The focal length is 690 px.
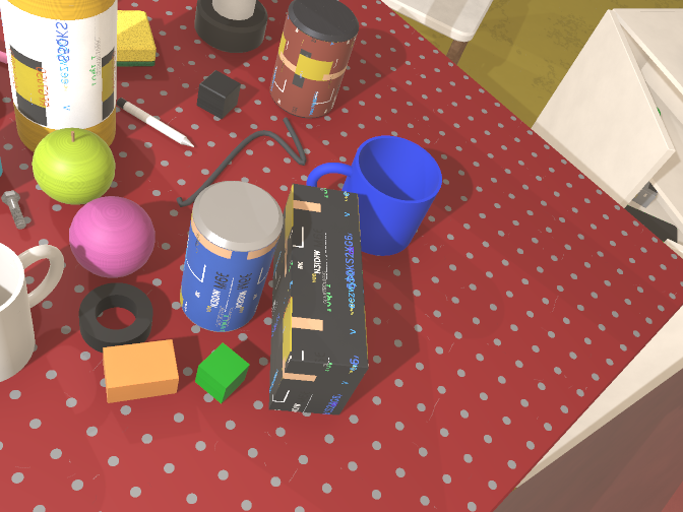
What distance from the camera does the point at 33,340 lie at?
20.52 inches

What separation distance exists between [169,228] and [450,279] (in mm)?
273

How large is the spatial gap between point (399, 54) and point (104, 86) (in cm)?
41.2

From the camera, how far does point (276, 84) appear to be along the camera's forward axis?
29.32 inches

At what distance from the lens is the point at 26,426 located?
1.622ft

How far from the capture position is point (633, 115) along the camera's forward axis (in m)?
1.223

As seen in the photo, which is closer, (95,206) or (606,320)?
(95,206)

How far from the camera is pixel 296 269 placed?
0.532 m

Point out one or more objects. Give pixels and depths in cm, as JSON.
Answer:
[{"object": "ball", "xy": [112, 237], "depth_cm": 53.6}, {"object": "can", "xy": [313, 56], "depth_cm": 69.4}, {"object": "pen", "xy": [153, 122], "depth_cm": 69.0}]

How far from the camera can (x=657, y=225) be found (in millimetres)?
1503

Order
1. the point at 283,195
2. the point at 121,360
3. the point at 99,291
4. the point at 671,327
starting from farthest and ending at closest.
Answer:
the point at 671,327 → the point at 283,195 → the point at 99,291 → the point at 121,360

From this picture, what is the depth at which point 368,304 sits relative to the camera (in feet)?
2.089

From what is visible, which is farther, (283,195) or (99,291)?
(283,195)

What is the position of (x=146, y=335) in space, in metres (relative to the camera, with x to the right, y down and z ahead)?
(-0.155, 0.064, 0.553)

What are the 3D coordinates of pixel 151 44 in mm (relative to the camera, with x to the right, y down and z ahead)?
(-200, -224, 733)

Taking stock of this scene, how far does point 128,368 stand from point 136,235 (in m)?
0.105

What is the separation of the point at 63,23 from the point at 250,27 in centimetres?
28.5

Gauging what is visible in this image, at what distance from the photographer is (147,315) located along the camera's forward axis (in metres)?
0.550
